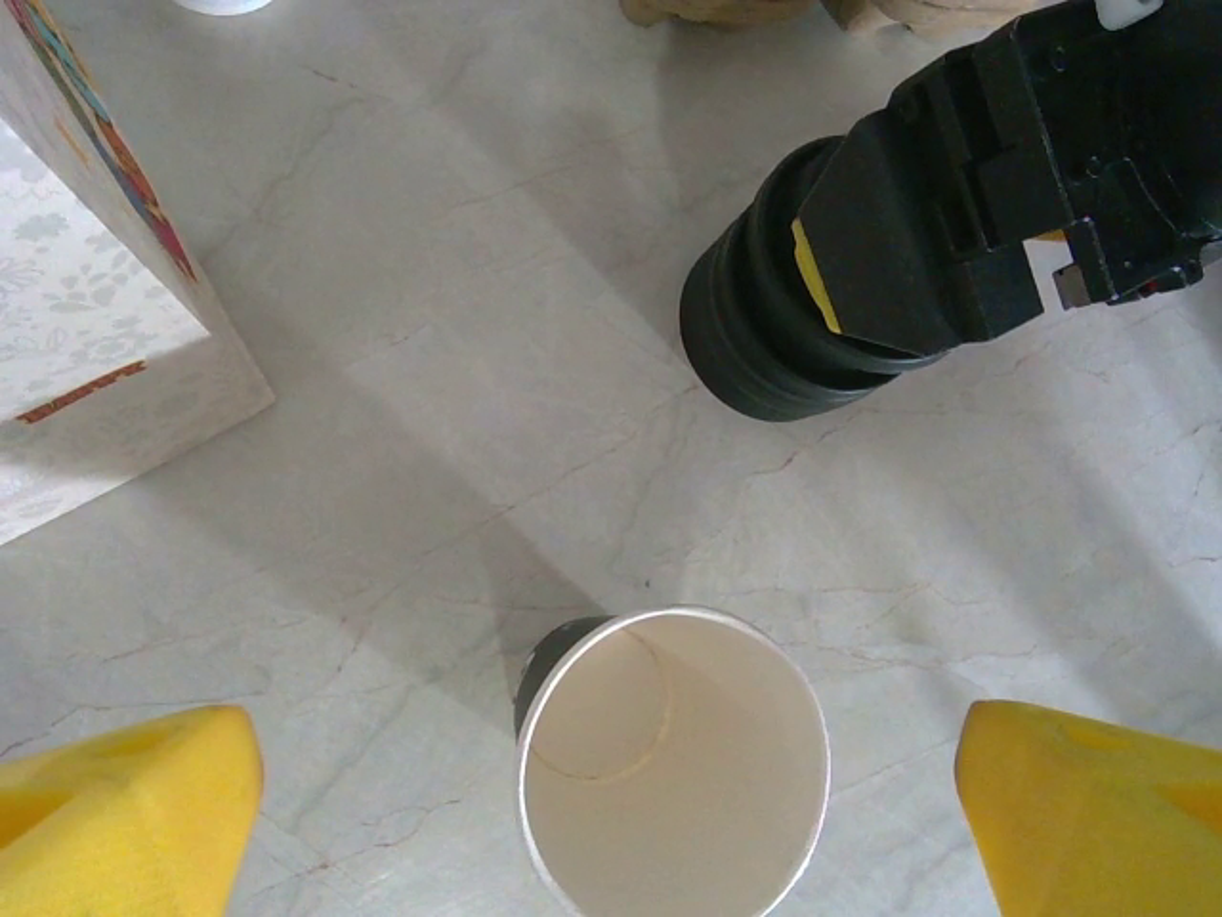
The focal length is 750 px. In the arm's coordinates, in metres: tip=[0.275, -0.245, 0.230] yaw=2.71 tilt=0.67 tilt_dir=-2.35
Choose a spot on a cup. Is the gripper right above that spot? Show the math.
Cup: at (674, 763)
Going straight down, the gripper lands at: (461, 636)
Gap right in the picture ~ 0.079 m
Gap up in the picture ~ -0.047 m
Picture right, in the arm's axes = (cos(yaw), sin(yaw)) = (cos(2.71), sin(2.71)) = (-0.908, 0.418)
Picture up, in the arm's axes = (-sin(yaw), cos(yaw)) = (-0.418, -0.908)
Move = gap right * picture right + gap up * picture up = 0.079 * (-0.908, 0.418) + (-0.047) * (-0.418, -0.908) = (-0.052, 0.076) m
Target = tip + move = (0.275, -0.245) + (-0.052, 0.076) = (0.223, -0.169) m
Length of the move = sqrt((-0.052)**2 + 0.076**2) = 0.092 m
Lined up (within 0.02 m)? 0.092 >= 0.02, so no
